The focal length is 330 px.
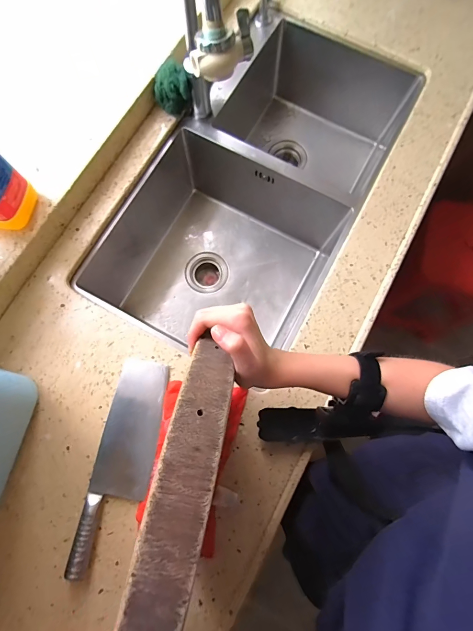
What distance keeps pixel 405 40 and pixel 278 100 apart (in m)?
0.333

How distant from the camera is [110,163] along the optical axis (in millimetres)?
641

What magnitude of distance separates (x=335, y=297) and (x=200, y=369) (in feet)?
1.321

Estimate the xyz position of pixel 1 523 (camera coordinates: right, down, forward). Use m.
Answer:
(-0.373, 0.330, 0.517)

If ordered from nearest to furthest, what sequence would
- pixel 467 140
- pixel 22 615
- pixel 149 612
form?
pixel 149 612
pixel 22 615
pixel 467 140

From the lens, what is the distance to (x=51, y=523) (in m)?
0.517

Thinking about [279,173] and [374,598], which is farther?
[279,173]

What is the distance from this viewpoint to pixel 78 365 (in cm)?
57.1

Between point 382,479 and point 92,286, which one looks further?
point 92,286

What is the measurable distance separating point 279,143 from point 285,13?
27.4 cm

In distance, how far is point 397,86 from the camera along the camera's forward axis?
0.784m

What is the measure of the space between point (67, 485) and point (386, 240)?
71.1 cm

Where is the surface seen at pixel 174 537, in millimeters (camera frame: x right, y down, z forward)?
(-38, 138, 202)

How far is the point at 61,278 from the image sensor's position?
60.4cm

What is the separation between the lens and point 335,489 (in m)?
0.435

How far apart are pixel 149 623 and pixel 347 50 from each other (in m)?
1.044

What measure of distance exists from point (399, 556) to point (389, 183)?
2.066 ft

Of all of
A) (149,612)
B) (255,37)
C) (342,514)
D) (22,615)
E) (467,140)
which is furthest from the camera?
(467,140)

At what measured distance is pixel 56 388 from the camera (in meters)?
0.562

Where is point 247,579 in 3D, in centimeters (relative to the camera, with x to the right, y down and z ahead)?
(1.8, 41.1, 50.7)

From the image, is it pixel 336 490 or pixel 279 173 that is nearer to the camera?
pixel 336 490

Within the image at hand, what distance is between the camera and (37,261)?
0.592 metres

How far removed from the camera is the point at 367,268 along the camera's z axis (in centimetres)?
61.7
